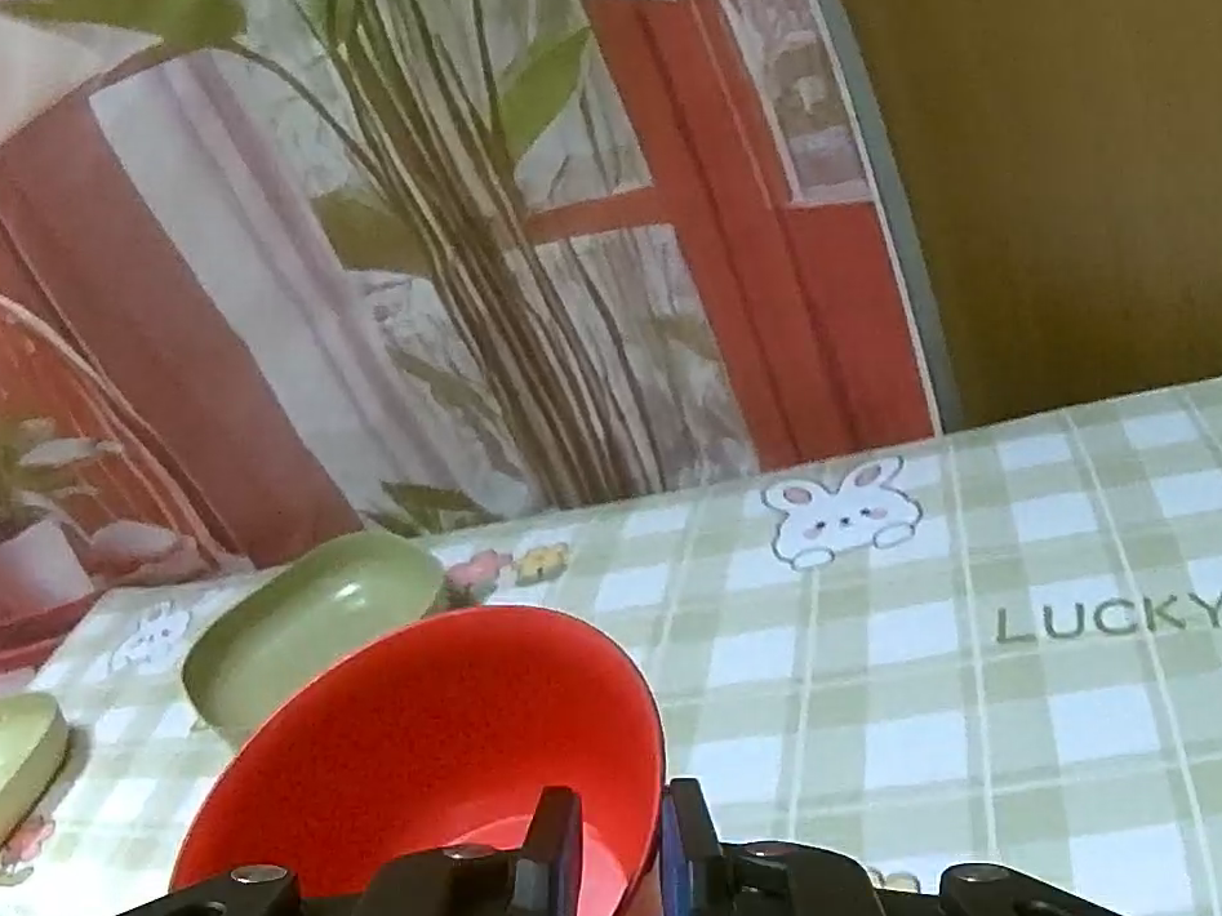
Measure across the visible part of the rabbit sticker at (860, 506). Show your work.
Real size: about 6.5 cm
Endpoints: (778, 529), (906, 494)
Size in the image = sqrt((906 - 778)^2 + (529 - 494)^2) = 133 px
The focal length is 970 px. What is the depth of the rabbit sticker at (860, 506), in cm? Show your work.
Depth = focal length * real size / size in the image = 970 * 6.5 / 133 = 47.4 cm
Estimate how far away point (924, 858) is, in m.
0.282
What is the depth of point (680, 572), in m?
0.464
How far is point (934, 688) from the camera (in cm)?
34.0
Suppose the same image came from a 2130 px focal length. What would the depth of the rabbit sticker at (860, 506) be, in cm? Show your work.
Depth = focal length * real size / size in the image = 2130 * 6.5 / 133 = 104.1 cm
